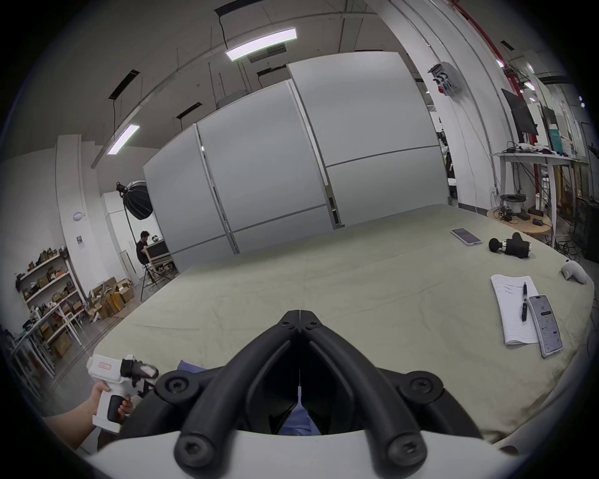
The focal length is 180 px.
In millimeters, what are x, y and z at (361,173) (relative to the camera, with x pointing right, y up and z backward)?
(523, 564, -1375)

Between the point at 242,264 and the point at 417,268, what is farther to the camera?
the point at 242,264

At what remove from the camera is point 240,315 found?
1.718 ft

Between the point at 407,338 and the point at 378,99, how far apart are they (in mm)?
1761

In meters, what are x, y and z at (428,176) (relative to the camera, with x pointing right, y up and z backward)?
(1.196, 0.592, -1.301)

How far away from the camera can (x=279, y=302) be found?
539 mm

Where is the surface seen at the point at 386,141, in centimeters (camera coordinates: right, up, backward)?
(74.9, 84.9, -126.7)

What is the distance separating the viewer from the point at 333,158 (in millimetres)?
1363

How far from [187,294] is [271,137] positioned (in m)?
1.357

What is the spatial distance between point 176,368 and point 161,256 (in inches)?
162.11

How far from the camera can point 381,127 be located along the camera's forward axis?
1.233m

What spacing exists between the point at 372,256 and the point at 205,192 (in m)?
1.610

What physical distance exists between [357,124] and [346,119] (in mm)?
98

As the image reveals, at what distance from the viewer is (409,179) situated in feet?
4.384

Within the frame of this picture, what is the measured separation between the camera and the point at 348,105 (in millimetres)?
1206

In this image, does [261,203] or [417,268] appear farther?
[261,203]

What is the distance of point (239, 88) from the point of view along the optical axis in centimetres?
484.4

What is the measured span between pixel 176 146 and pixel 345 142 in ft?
5.676

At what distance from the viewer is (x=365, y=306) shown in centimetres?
40.7

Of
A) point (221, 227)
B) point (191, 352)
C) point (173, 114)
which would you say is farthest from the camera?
point (173, 114)

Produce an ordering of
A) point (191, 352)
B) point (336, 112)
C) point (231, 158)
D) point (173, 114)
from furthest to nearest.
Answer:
point (173, 114) > point (231, 158) > point (336, 112) > point (191, 352)

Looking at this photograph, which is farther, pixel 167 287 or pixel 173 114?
pixel 173 114

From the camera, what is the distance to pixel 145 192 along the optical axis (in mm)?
2463
